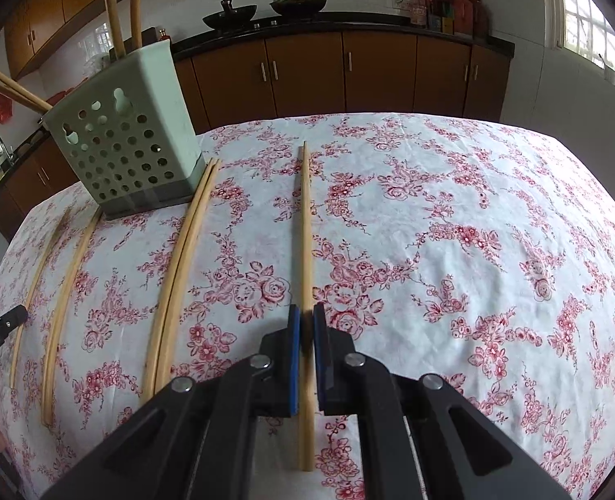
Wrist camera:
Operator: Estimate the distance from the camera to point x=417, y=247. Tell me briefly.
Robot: Around 15.4 cm.
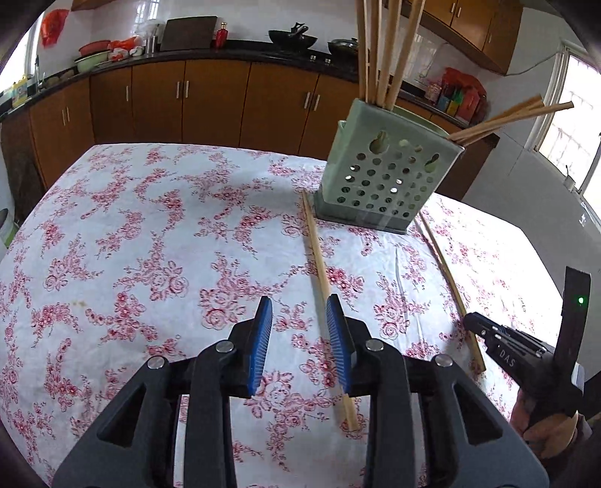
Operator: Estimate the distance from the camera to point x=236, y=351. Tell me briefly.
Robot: Around 7.6 cm.
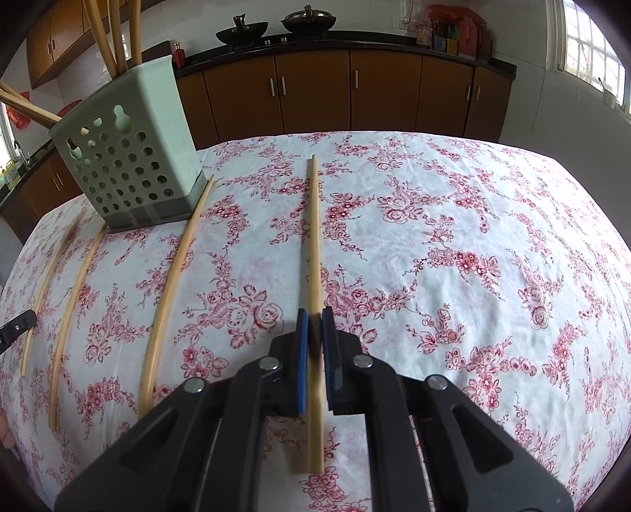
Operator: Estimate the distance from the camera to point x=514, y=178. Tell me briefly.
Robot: Around 22.8 cm.
